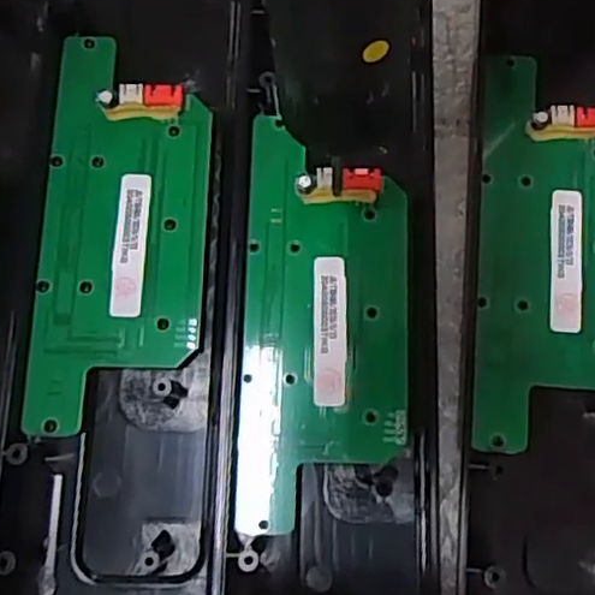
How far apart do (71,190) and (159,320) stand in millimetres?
55

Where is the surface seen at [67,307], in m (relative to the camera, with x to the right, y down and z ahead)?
(-0.075, 0.002, 0.251)

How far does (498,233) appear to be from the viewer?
24.9cm

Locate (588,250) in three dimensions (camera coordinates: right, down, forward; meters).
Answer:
(0.100, -0.016, 0.245)

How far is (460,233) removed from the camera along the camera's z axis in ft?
0.853

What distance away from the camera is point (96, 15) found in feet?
0.880

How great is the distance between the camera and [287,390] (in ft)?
0.796

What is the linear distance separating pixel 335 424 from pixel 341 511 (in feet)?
0.095

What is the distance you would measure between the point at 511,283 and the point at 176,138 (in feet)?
0.414

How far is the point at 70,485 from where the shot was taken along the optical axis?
0.813 feet

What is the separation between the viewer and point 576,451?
0.803ft

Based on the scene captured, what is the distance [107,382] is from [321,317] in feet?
0.243

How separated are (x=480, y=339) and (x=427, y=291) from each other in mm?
24

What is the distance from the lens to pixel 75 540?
0.803 ft

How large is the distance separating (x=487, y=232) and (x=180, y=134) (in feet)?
0.368

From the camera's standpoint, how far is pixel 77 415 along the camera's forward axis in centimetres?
24.7

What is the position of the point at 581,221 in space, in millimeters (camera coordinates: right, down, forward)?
(98, -26, 247)

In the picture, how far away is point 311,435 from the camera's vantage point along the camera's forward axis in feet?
0.784
